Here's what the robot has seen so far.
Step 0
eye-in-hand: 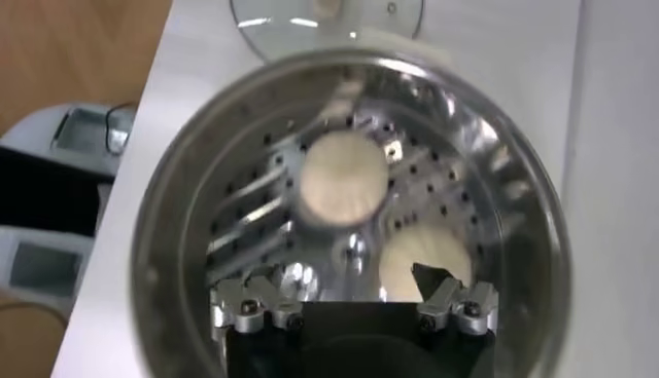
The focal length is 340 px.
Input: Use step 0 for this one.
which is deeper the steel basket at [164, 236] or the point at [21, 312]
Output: The point at [21, 312]
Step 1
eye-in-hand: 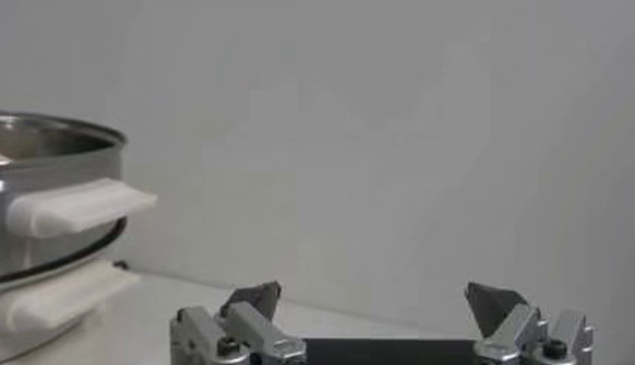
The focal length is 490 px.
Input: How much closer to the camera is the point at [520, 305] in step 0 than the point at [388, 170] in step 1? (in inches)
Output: 12 inches
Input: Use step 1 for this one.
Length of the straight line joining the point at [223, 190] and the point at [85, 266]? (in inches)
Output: ~11 inches
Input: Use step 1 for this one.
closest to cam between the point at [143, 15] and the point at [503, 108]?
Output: The point at [503, 108]
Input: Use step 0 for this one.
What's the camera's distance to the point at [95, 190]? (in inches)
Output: ~34 inches
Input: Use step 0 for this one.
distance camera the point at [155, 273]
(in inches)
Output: ~9 inches
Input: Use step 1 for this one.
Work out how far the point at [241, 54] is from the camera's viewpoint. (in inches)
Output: ~24 inches
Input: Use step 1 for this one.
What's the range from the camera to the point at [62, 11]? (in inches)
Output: ~27 inches
